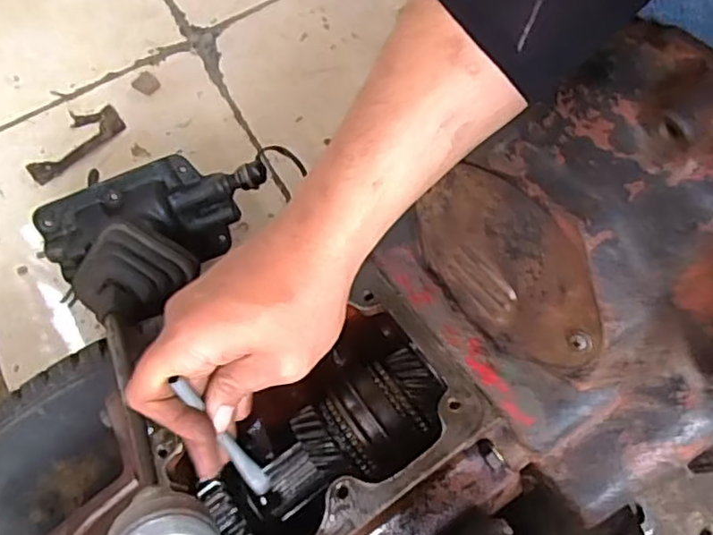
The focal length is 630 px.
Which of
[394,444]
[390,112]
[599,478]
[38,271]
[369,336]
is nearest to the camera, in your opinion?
[390,112]

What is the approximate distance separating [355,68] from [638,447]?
66.9cm

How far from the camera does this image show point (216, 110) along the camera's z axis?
0.872 m

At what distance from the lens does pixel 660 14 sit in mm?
338

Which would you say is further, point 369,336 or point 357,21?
point 357,21

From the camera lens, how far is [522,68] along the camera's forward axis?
30.5 cm

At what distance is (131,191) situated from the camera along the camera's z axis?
68.5cm

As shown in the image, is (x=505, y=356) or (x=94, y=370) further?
(x=94, y=370)

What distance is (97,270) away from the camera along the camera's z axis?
1.995ft

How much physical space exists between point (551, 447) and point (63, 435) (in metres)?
0.383

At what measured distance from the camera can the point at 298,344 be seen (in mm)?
321

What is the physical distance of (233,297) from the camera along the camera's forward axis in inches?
12.06

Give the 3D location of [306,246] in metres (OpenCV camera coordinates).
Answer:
(-0.025, -0.011, 0.318)

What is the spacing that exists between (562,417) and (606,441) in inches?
1.31

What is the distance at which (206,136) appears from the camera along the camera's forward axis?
857 mm

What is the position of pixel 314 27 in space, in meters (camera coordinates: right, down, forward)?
(-0.062, -0.353, 0.931)

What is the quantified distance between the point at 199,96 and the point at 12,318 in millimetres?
379

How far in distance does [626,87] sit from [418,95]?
0.379ft

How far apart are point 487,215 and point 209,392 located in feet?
0.627

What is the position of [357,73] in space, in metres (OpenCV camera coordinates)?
(0.001, -0.273, 0.895)

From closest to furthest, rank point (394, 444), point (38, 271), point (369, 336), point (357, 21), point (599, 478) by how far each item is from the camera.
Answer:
1. point (599, 478)
2. point (394, 444)
3. point (369, 336)
4. point (38, 271)
5. point (357, 21)

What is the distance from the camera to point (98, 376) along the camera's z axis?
534 millimetres

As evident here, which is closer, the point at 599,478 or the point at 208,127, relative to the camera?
the point at 599,478
